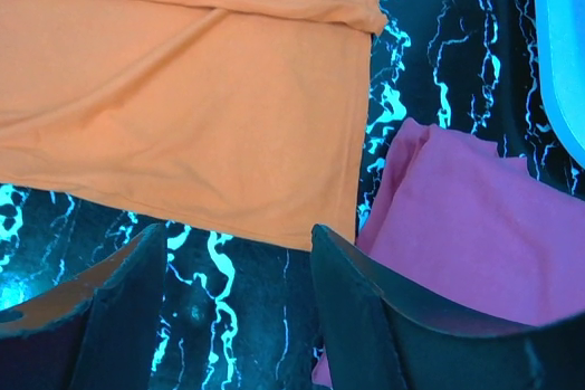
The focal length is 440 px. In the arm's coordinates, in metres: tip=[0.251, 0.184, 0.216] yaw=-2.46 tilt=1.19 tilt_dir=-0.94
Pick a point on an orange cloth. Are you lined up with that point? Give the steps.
Orange cloth: pixel (155, 62)
Going straight down, the gripper lands at: (210, 285)
Gap right in the image ~ -0.051 m
Gap up in the image ~ 0.187 m
Image right, in the arm's axes = (cos(yaw), sin(yaw)) = (cos(-2.46), sin(-2.46)) = (-0.777, -0.630)
Image up, in the arm's axes = (-sin(yaw), cos(yaw)) = (0.630, -0.777)
Move = gap right * image right + gap up * image up = -0.051 * (-0.777, -0.630) + 0.187 * (0.630, -0.777) = (0.157, -0.113) m
New position = tip + move = (0.251, 0.184) + (0.157, -0.113) = (0.408, 0.071) m
Distance to move = sqrt(0.157**2 + (-0.113)**2) = 0.193 m
Lined up (within 0.02 m)? 0.193 >= 0.02, so no
